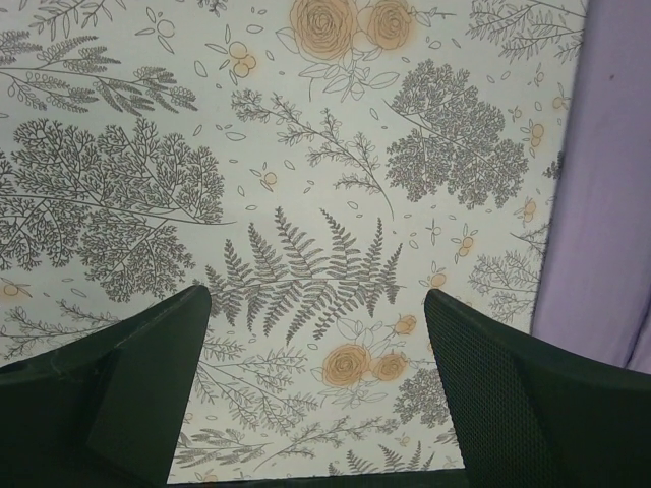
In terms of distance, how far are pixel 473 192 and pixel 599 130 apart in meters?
0.120

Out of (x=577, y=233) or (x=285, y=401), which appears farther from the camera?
(x=577, y=233)

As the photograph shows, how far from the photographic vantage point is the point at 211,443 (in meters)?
0.297

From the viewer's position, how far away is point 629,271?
38.4cm

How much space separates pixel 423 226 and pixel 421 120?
0.074 m

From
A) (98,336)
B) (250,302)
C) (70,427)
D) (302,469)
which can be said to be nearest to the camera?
(70,427)

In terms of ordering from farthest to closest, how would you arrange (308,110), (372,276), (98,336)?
(372,276), (308,110), (98,336)

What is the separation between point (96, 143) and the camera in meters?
0.207

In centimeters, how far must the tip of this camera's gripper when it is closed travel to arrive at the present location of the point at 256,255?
11.5

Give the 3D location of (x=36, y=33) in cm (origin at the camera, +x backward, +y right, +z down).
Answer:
(-18.4, -13.2, -10.0)

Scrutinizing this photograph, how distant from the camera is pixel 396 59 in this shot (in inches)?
9.50

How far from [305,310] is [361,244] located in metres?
0.061

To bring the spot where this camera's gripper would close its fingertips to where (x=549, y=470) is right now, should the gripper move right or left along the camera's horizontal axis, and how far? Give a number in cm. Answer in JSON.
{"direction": "right", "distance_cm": 4.2}

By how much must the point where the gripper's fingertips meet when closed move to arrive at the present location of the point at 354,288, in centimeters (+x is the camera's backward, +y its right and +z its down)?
(-14.0, 2.8, 1.1)

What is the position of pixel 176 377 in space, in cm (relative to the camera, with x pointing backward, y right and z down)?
(-11.7, -4.2, 3.8)

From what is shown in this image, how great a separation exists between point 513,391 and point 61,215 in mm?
228

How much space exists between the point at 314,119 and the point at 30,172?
6.12 inches

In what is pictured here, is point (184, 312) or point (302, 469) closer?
point (184, 312)

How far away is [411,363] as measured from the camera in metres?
0.334

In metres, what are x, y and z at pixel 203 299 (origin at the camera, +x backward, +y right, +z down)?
(-0.147, -0.042, 0.019)

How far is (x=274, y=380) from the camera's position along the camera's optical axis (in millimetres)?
296

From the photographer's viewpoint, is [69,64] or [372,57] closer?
[69,64]

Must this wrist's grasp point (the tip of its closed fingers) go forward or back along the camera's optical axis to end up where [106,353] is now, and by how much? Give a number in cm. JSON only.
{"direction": "back", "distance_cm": 6.6}

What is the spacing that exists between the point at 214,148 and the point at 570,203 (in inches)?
11.31

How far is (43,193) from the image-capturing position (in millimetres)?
208

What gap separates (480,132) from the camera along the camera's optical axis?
277mm

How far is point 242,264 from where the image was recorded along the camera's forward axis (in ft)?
0.841
